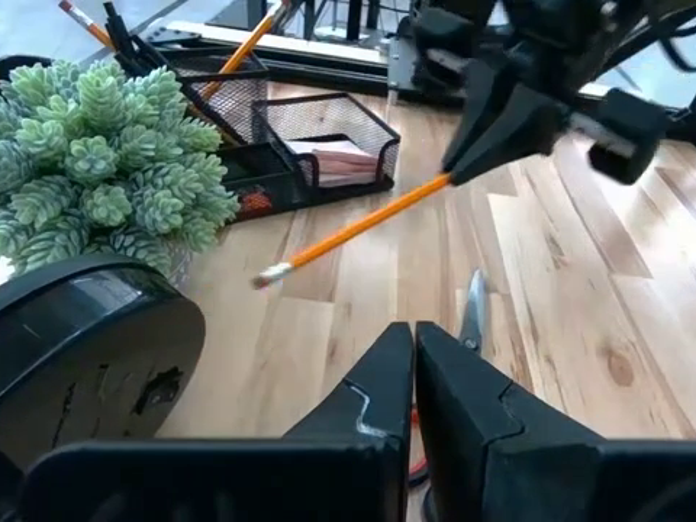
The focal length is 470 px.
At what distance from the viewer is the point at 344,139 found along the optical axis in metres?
0.502

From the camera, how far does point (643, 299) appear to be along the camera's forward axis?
0.358m

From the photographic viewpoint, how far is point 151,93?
0.256 m

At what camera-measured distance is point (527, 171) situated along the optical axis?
19.66 inches

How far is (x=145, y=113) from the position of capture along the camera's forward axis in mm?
243

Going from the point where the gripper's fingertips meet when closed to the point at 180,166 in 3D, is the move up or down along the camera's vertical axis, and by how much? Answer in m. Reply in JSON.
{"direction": "up", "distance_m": 0.068}

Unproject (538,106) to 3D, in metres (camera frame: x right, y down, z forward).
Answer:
(0.125, -0.101, 0.300)

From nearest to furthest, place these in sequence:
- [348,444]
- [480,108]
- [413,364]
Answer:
[348,444]
[413,364]
[480,108]

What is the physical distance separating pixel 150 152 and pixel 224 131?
0.184 m

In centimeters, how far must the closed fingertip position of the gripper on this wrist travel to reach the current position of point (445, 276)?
25.8

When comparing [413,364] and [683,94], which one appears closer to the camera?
[413,364]

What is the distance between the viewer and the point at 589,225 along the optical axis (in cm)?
43.1

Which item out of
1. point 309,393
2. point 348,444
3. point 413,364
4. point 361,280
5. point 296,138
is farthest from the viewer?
point 296,138

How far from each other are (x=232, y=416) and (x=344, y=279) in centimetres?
12.9

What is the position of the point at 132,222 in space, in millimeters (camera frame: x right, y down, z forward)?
(-102, -18, 231)

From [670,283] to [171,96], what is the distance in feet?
1.314

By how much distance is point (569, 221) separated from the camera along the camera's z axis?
434 millimetres

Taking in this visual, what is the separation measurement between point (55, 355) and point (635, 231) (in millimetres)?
467

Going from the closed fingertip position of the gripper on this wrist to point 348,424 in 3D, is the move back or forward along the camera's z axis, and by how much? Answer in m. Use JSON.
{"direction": "back", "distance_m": 0.048}

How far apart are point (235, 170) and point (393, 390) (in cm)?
35.7

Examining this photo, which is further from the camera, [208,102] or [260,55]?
[260,55]

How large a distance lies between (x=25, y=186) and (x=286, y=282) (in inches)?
6.57

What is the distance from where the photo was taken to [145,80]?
25.6cm

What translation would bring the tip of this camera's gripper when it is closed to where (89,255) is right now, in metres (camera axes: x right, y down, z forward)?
(-0.107, -0.022, 0.060)

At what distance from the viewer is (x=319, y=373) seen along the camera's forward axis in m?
0.283

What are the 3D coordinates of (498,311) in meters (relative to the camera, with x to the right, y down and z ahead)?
(0.110, 0.036, 0.335)

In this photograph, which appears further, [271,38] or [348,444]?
[271,38]
